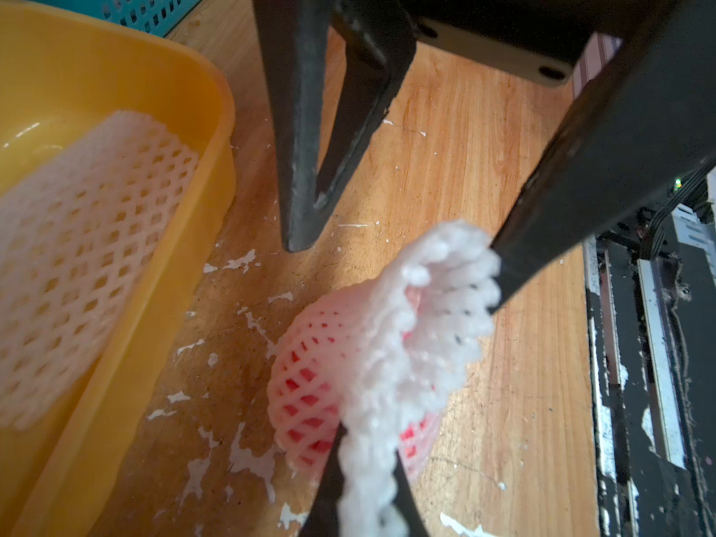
**Estimate the true distance between pixel (63, 471) and pixel (349, 408). In mm, please. A rough figure will do.**
113

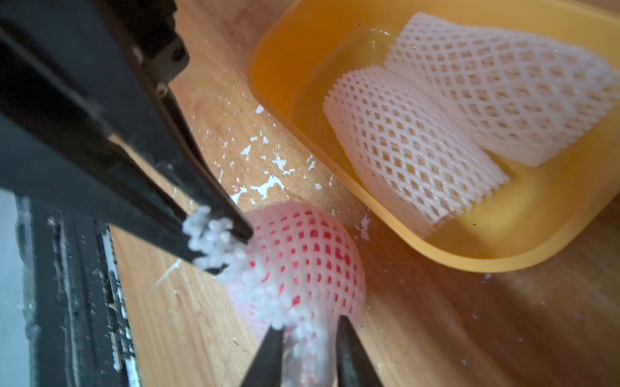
**Estimate the true distance between pixel (542, 138) and pixel (204, 297). In mm, please. A rough figure will do.**
275

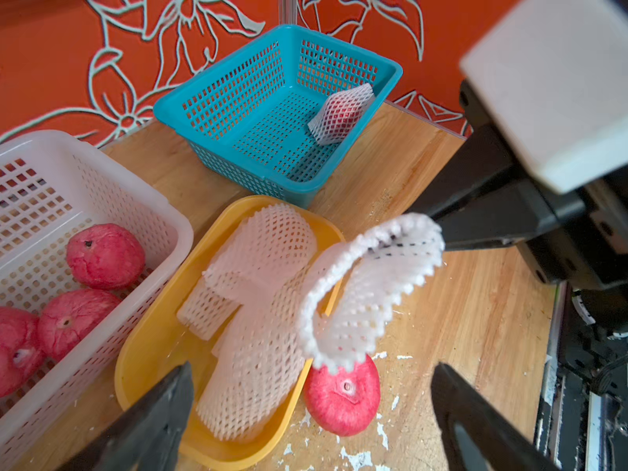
**Estimate the true distance between pixel (150, 141) and the bare apple located at (342, 399). In mm, please. A rough figure will do.**
483

